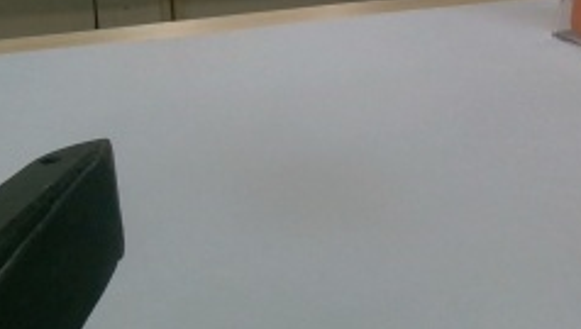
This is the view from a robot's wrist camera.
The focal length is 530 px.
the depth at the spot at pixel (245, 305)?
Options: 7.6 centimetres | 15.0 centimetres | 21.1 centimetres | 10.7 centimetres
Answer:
21.1 centimetres
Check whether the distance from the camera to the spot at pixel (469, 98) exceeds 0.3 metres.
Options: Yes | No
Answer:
Yes
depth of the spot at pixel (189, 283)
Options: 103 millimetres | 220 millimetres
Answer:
220 millimetres
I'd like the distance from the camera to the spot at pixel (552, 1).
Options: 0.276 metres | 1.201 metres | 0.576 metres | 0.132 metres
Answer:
0.576 metres
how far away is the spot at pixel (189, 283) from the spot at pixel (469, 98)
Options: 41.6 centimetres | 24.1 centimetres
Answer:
24.1 centimetres
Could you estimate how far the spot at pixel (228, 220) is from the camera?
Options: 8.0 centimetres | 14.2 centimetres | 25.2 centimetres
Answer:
25.2 centimetres
